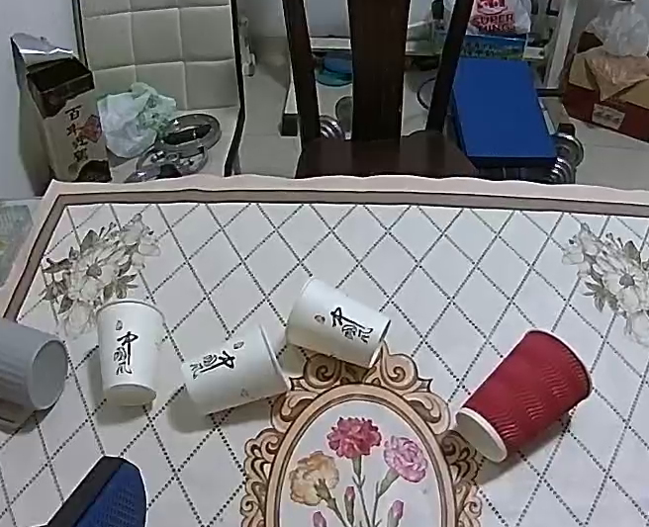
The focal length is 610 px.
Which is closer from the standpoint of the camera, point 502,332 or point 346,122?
point 502,332

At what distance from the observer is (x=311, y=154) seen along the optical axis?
4.651 ft

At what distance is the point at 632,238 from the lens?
0.725 m

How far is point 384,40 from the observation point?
1266 mm

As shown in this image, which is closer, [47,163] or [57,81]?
[57,81]

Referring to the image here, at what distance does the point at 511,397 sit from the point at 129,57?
1.286m

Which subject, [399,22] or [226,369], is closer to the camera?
[226,369]

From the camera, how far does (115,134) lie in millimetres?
1273

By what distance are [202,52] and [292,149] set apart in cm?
67.9

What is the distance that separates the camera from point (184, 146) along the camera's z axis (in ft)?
4.463

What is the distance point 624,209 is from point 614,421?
13.48 inches

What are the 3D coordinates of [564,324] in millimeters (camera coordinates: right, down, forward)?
(263, 67, 634)

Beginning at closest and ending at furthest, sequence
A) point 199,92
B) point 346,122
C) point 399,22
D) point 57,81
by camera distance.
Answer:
1. point 57,81
2. point 399,22
3. point 199,92
4. point 346,122

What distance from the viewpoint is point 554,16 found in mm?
2106

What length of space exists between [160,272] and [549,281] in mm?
456

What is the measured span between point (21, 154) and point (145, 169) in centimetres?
28.9

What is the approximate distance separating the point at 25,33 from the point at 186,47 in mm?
410

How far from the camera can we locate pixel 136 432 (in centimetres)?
56.2

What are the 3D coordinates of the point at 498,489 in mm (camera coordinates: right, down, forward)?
(154, 205, 509)

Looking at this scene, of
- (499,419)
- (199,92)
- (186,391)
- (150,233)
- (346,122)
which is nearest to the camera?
(499,419)

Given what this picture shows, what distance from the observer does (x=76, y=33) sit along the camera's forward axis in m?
1.372

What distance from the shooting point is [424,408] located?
1.873 ft

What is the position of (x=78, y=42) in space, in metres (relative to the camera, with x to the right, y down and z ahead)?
(-0.631, -0.556, 1.384)
